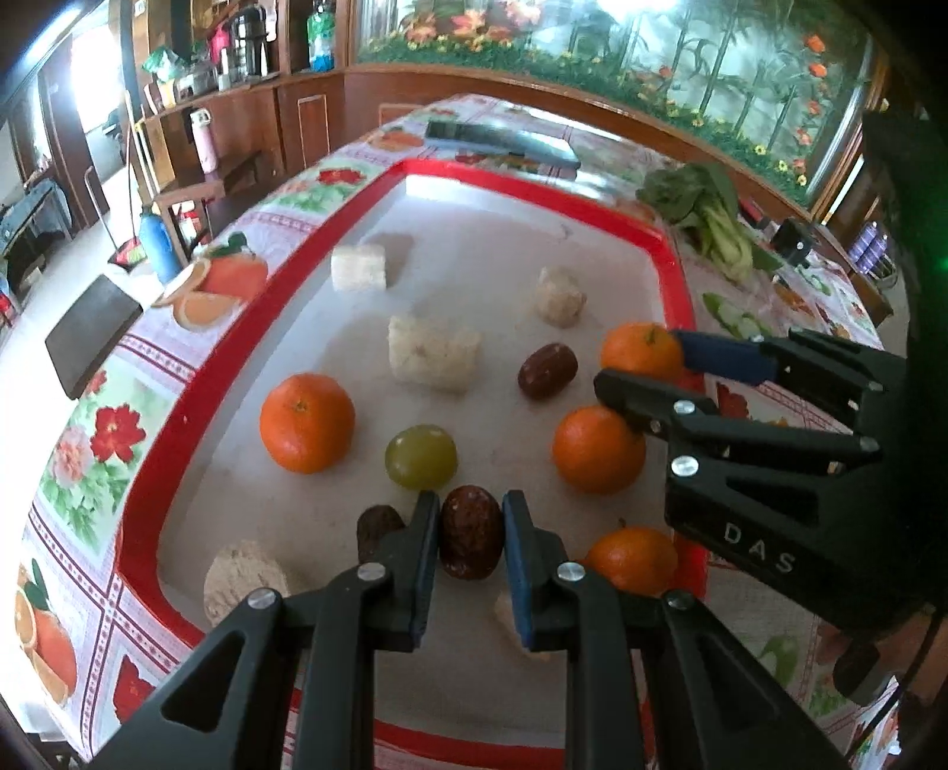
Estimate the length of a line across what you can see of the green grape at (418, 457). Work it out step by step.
True size ≈ 2.5 cm
Opposite edges: (384, 457), (457, 457)
Apparent size = 457 − 384 = 73 px
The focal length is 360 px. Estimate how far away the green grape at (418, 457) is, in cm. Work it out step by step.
Depth = focal length × true size ÷ apparent size = 360 × 2.5 ÷ 73 = 12.3 cm
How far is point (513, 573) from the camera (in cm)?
8.7
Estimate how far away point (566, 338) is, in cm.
18.1
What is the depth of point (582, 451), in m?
0.120
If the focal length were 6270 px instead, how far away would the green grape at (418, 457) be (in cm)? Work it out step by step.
Depth = focal length × true size ÷ apparent size = 6270 × 2.5 ÷ 73 = 214.7 cm
